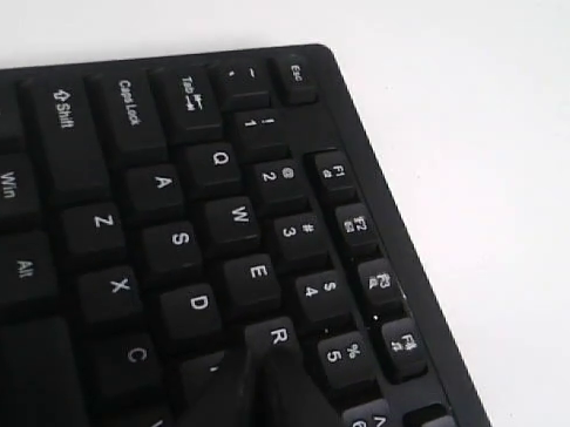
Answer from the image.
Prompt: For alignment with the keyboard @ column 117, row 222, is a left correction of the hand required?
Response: Yes.

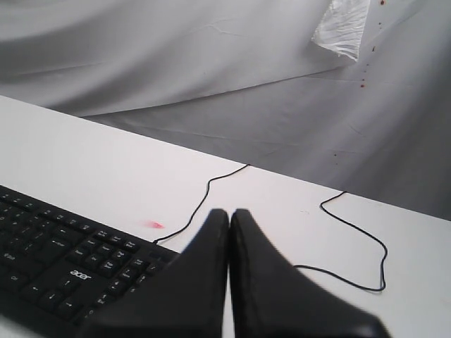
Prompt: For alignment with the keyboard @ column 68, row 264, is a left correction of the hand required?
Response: Yes.

